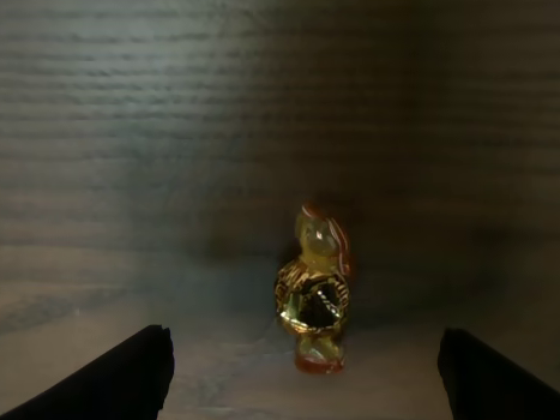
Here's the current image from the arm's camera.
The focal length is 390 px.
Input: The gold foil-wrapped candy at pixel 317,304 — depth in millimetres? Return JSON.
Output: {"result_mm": 109}
